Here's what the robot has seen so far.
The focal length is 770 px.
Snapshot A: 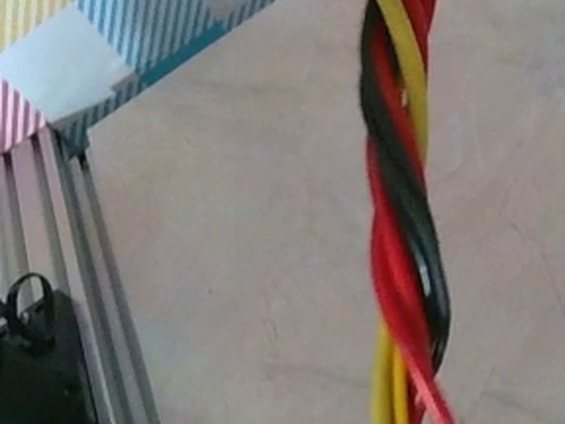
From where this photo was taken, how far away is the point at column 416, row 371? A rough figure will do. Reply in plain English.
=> 4 inches, roughly.
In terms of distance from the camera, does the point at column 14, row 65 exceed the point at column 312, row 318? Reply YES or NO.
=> YES.
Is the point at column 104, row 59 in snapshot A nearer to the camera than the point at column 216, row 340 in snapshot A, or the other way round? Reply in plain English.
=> Should be the point at column 216, row 340 in snapshot A.
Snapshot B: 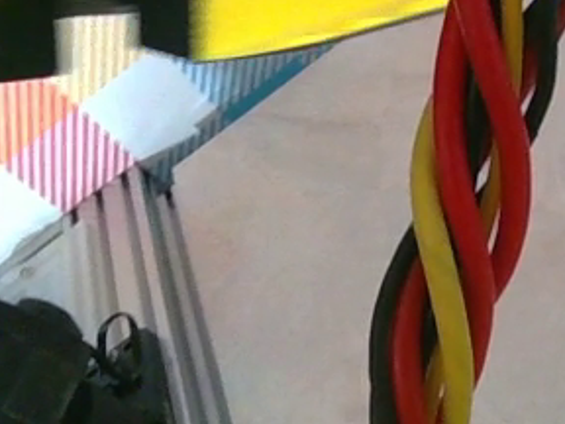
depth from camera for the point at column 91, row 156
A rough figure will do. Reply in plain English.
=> Looks like 29 inches.
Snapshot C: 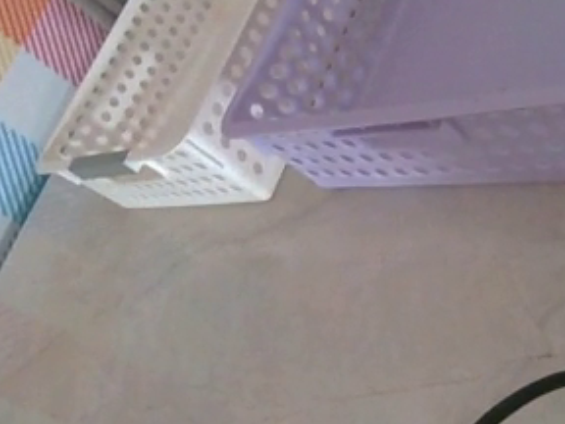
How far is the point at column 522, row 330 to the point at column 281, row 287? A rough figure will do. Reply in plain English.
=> Best guess: 7 inches.
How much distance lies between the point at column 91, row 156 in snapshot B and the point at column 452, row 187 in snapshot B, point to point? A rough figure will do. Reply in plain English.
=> 27 inches or so.
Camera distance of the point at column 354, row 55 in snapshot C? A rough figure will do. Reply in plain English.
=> 20 inches, roughly.
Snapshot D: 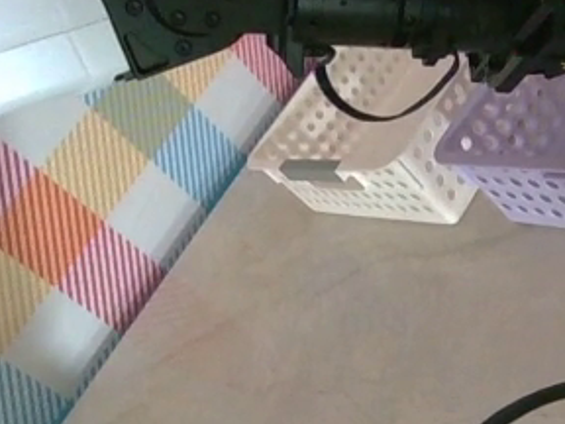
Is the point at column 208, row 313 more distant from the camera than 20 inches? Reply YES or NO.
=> YES.
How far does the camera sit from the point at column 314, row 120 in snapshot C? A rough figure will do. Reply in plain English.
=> The depth is 16 inches.
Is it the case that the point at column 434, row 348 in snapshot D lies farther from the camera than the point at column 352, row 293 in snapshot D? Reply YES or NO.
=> NO.
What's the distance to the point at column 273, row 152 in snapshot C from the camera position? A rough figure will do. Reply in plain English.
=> I'd say 19 inches.
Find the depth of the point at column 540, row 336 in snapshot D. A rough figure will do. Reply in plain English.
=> About 17 inches from the camera.
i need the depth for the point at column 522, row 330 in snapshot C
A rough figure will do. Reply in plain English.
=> 13 inches from the camera.
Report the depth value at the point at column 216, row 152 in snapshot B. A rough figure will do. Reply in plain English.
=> Maybe 26 inches.
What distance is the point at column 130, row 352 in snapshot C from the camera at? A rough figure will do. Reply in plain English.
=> Roughly 22 inches from the viewpoint.
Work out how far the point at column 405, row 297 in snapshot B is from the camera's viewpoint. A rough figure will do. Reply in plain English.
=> Roughly 3 inches.
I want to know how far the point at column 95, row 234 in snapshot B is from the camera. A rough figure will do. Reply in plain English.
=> Somewhere near 28 inches.
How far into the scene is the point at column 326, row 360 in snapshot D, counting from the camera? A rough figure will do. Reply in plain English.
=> Looks like 22 inches.
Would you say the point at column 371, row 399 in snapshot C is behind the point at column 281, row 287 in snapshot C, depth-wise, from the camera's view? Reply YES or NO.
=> NO.
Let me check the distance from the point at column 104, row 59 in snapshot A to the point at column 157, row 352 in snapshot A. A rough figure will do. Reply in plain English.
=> Just about 13 inches.
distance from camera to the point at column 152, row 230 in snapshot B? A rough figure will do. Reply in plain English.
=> Roughly 26 inches.
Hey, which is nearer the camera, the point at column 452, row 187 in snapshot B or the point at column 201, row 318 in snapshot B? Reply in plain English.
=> I'd say the point at column 452, row 187 in snapshot B.
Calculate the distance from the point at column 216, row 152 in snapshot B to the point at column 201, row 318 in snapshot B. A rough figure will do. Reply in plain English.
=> Just about 7 inches.
